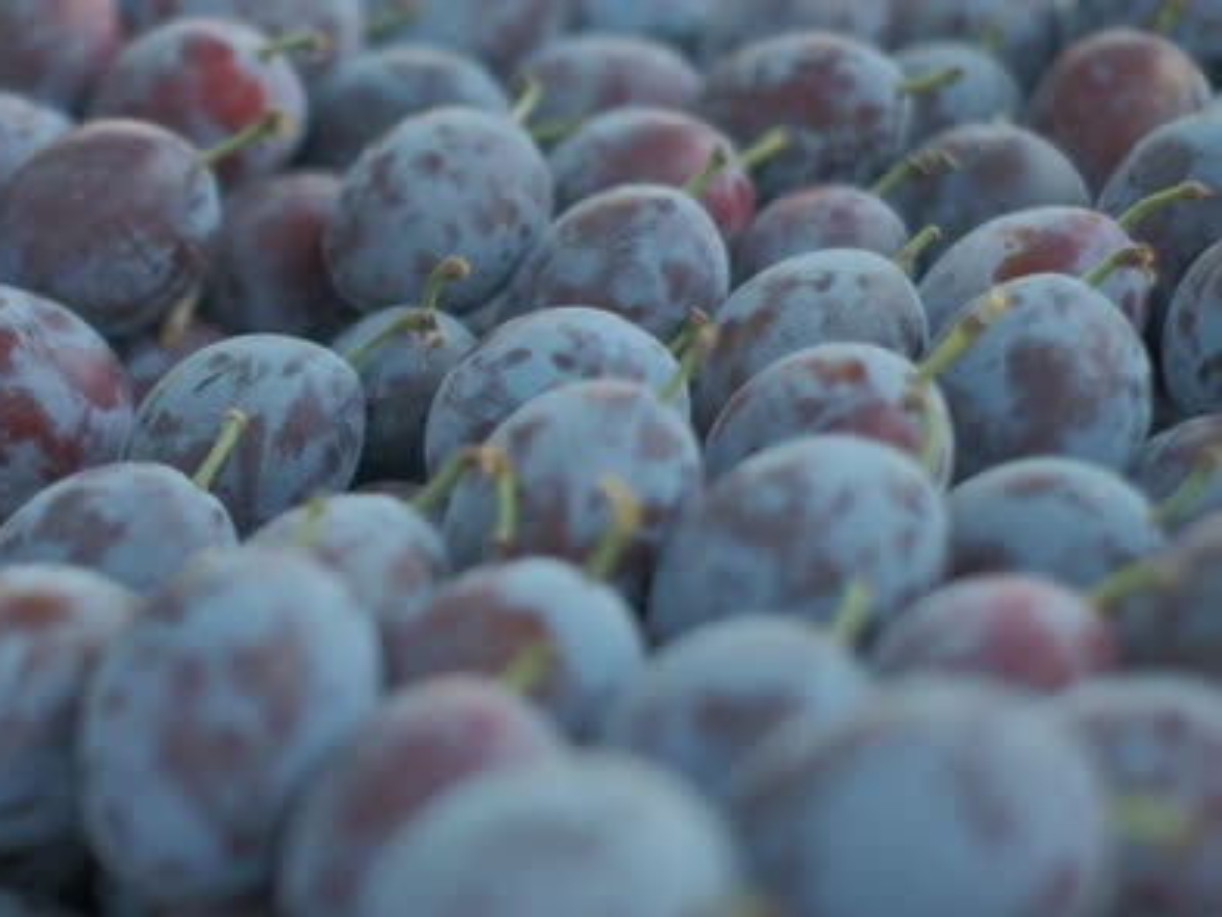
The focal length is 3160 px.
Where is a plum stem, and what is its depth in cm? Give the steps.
Position in the image: (1130, 582)
Endpoints: (1086, 601), (1173, 570)
Size in the image = √((1173 − 1086)² + (601 − 570)²) = 92 px
Actual size ≈ 1.2 cm
Depth = focal length × actual size / size in the image = 3160 × 1.2 / 92 = 41.2 cm
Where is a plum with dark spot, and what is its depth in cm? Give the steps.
Position in the image: (928, 840)
Endpoints: (747, 850), (1108, 831)
Size in the image = √((1108 − 747)² + (850 − 831)²) = 361 px
Actual size ≈ 4.1 cm
Depth = focal length × actual size / size in the image = 3160 × 4.1 / 361 = 35.9 cm
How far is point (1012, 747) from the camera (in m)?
0.356
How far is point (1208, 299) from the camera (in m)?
0.531
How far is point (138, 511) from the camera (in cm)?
48.0
